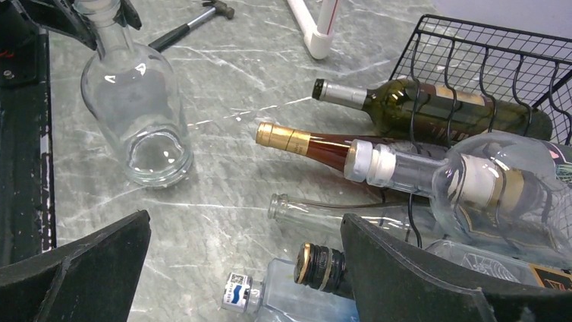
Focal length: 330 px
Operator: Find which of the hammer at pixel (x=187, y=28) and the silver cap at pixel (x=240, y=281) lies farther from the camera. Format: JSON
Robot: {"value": "hammer"}
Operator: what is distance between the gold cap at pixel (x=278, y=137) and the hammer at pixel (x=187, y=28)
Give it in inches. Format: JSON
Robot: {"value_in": 12.0}
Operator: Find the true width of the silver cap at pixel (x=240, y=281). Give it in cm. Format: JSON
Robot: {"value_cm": 2.2}
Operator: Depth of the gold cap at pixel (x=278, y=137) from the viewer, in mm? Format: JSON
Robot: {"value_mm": 389}
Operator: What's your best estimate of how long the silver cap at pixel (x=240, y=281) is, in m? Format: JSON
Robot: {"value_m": 0.033}
